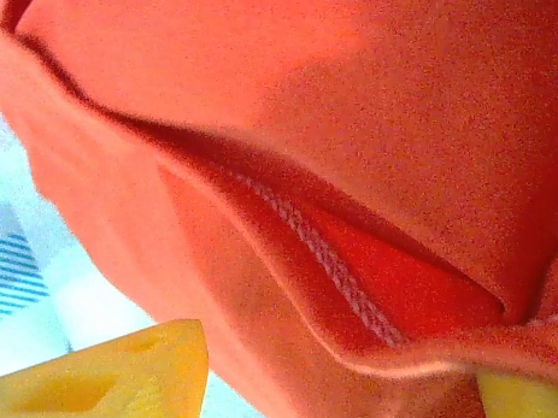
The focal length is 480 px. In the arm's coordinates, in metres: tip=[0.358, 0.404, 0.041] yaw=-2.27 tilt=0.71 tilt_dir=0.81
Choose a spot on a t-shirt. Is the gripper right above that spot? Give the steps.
T-shirt: at (376, 53)
Where the gripper would land: (341, 341)
Gap right in the image: about -0.008 m (measured in the arm's xy plane; from this camera angle, the point appears right of the landing spot)
Gap up in the image: about 0.052 m
Image right, in the arm's axes = (cos(yaw), sin(yaw)) = (cos(-2.27), sin(-2.27)) = (-0.644, -0.765)
Image up, in the arm's axes = (-sin(yaw), cos(yaw)) = (0.765, -0.644)
Move = gap right * image right + gap up * image up = -0.008 * (-0.644, -0.765) + 0.052 * (0.765, -0.644) = (0.045, -0.027) m
New position = tip + move = (0.358, 0.404) + (0.045, -0.027) = (0.403, 0.377) m
Distance to move = sqrt(0.045^2 + (-0.027)^2) = 0.052 m
Lined up (within 0.02 m)? 0.052 >= 0.02, so no
